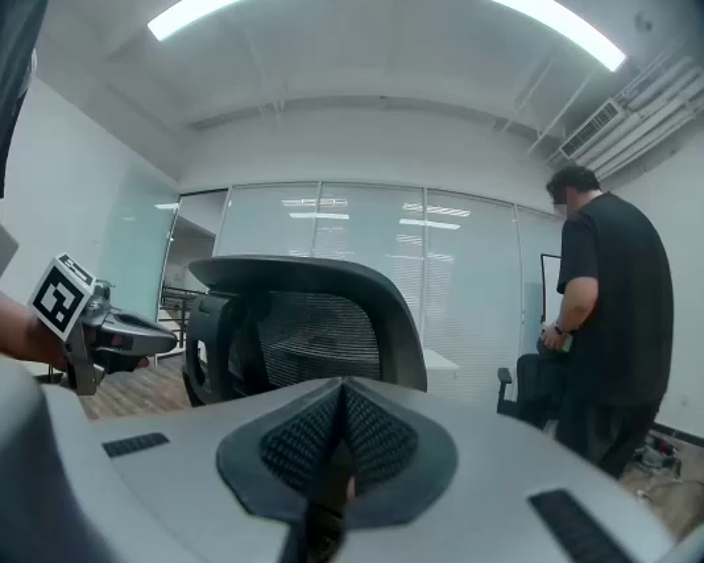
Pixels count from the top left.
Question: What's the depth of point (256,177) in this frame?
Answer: 206 centimetres

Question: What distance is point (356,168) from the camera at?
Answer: 202 centimetres

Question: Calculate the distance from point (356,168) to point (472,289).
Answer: 176 centimetres

